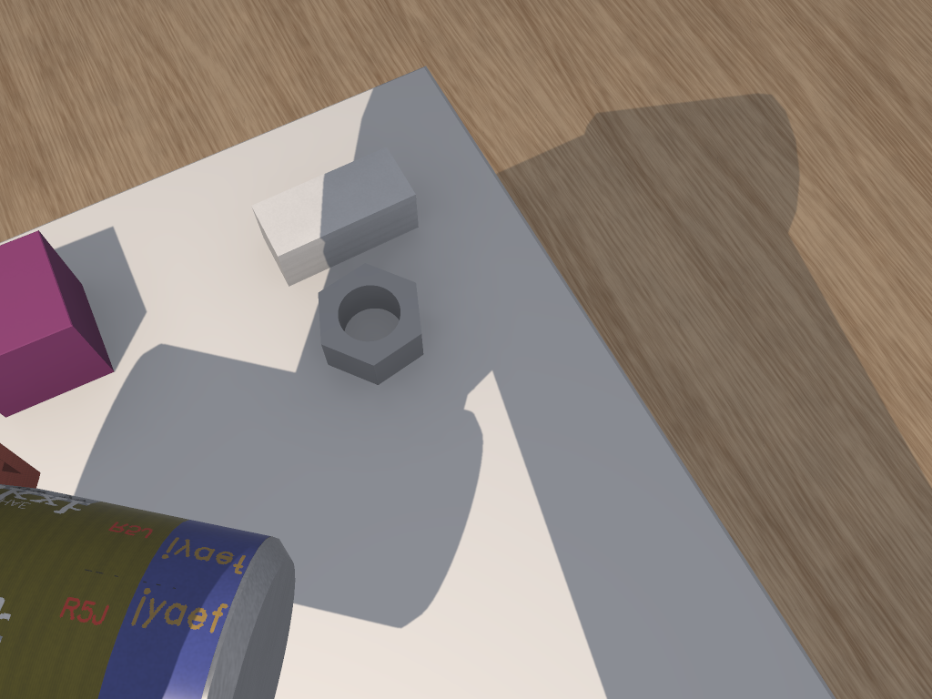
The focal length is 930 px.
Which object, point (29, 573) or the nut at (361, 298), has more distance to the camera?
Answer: the nut at (361, 298)
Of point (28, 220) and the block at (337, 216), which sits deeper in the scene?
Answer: point (28, 220)
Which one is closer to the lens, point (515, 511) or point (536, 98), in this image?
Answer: point (515, 511)
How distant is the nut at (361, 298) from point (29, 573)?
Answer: approximately 20.5 centimetres
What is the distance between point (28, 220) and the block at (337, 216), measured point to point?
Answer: approximately 107.6 centimetres
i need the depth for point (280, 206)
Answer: approximately 37.3 centimetres
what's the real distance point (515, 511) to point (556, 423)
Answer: approximately 3.8 centimetres
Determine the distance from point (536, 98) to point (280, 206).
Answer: approximately 106.4 centimetres
